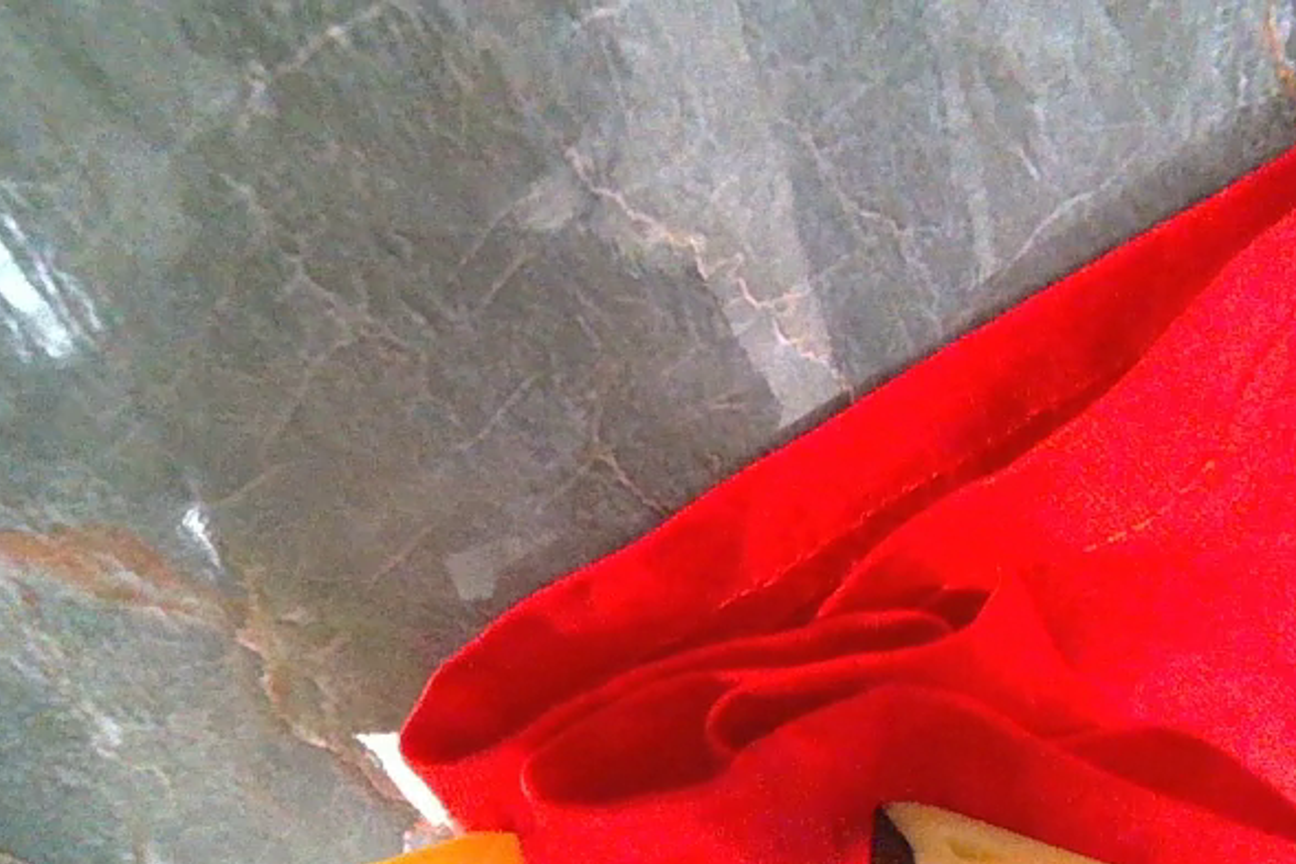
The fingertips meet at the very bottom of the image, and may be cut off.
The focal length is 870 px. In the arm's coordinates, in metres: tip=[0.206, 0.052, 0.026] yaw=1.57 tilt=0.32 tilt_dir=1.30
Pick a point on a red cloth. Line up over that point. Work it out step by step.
Red cloth: at (1063, 592)
Going straight down, the gripper lands at: (695, 849)
Error right in the image ≈ 0.046 m
Error up in the image ≈ 0.020 m
Image right, in the arm's axes = (cos(yaw), sin(yaw)) = (cos(1.57), sin(1.57)) = (0.001, 1.000)
Image up, in the arm's axes = (-sin(yaw), cos(yaw)) = (-1.000, 0.001)
Move = error right × image right + error up × image up = 0.046 × (0.001, 1.000) + 0.020 × (-1.000, 0.001) = (-0.020, 0.046) m
Target = tip + move = (0.206, 0.052) + (-0.020, 0.046) = (0.186, 0.098) m
Length of the move = √((-0.020)² + 0.046²) = 0.050 m
Lined up to begin with (within 0.02 m)? 0.050 ≥ 0.02, so no
